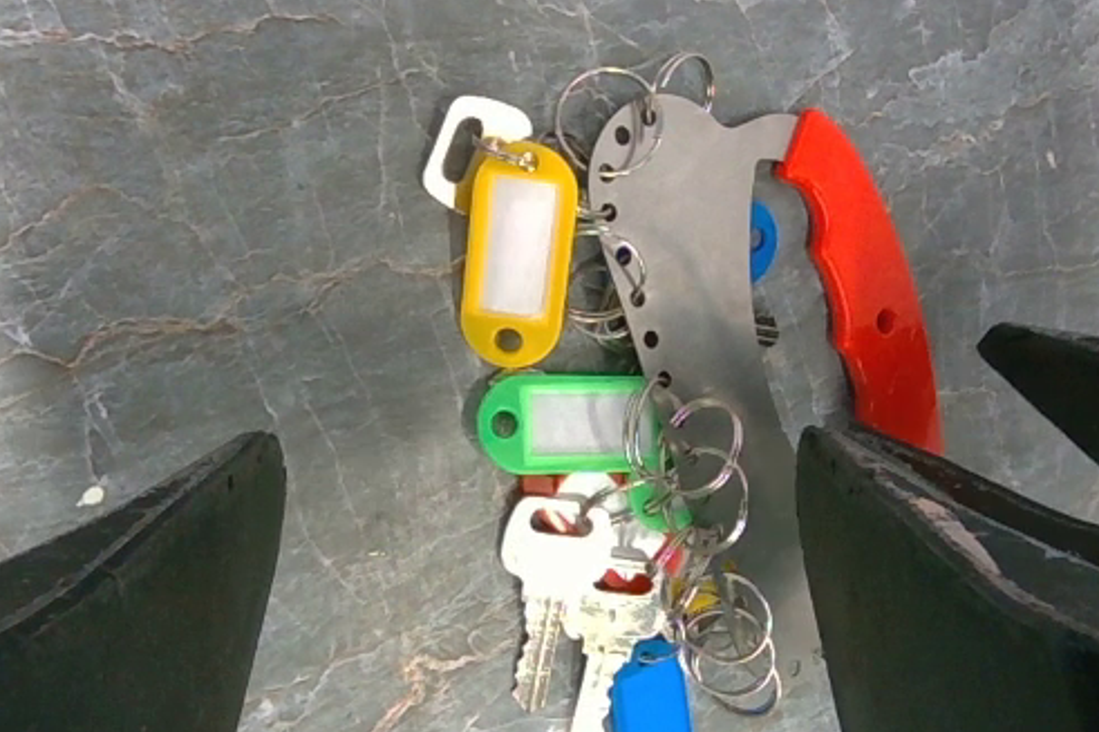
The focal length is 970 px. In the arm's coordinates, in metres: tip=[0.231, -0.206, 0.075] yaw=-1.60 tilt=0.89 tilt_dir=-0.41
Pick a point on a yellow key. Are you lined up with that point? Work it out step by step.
Yellow key: pixel (522, 198)
Spot straight below the gripper: (409, 401)
Gap right in the image ≈ 0.020 m
Gap up in the image ≈ 0.044 m
Image right, in the arm's axes = (cos(yaw), sin(yaw)) = (cos(-1.60), sin(-1.60)) = (-0.029, -1.000)
Image up, in the arm's axes = (-sin(yaw), cos(yaw)) = (1.000, -0.029)
Move = gap right · image right + gap up · image up = 0.020 · (-0.029, -1.000) + 0.044 · (1.000, -0.029) = (0.043, -0.021) m
Target = tip + move = (0.231, -0.206) + (0.043, -0.021) = (0.274, -0.227) m
Length of the move = √(0.043² + (-0.021)²) = 0.048 m
Lined up (within 0.02 m)? 0.048 ≥ 0.02, so no
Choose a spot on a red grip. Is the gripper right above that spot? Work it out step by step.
Red grip: pixel (878, 330)
Spot straight below the gripper: (409, 401)
Gap right in the image ≈ 0.127 m
Gap up in the image ≈ 0.012 m
Image right, in the arm's axes = (cos(yaw), sin(yaw)) = (cos(-1.60), sin(-1.60)) = (-0.029, -1.000)
Image up, in the arm's axes = (-sin(yaw), cos(yaw)) = (1.000, -0.029)
Move = gap right · image right + gap up · image up = 0.127 · (-0.029, -1.000) + 0.012 · (1.000, -0.029) = (0.008, -0.127) m
Target = tip + move = (0.231, -0.206) + (0.008, -0.127) = (0.239, -0.333) m
Length of the move = √(0.008² + (-0.127)²) = 0.127 m
Lined up (within 0.02 m)? 0.127 ≥ 0.02, so no
